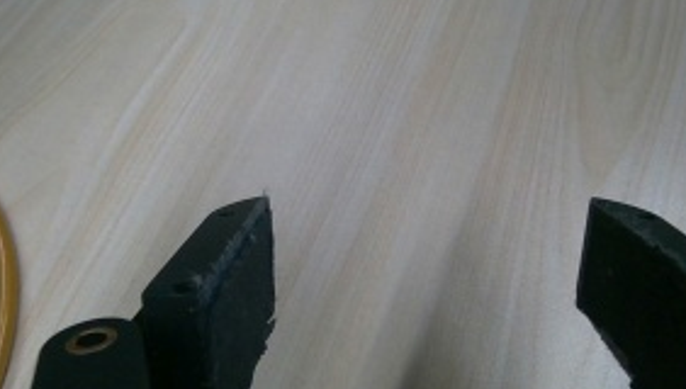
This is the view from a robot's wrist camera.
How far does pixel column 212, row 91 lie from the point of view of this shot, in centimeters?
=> Around 19.4 centimeters.
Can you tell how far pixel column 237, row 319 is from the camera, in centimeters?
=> Looks like 8.5 centimeters.
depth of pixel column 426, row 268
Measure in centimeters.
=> The camera is 15.9 centimeters from pixel column 426, row 268.
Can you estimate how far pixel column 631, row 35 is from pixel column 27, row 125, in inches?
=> Just about 8.8 inches.
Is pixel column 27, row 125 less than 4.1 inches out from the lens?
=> Nope
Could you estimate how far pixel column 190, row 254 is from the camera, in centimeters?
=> Close to 8.4 centimeters.
